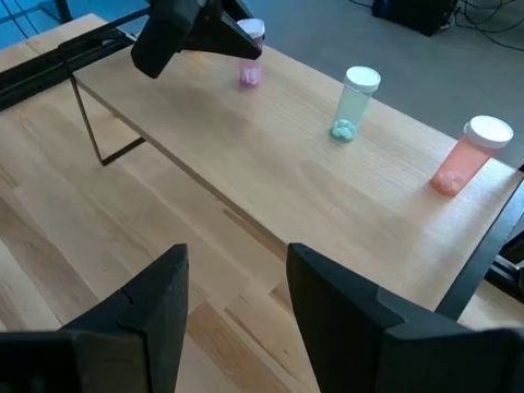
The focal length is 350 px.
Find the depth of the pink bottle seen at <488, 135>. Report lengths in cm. 23.8 cm
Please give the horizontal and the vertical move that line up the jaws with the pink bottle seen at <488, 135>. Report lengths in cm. right by 17.8 cm, up by 1.0 cm
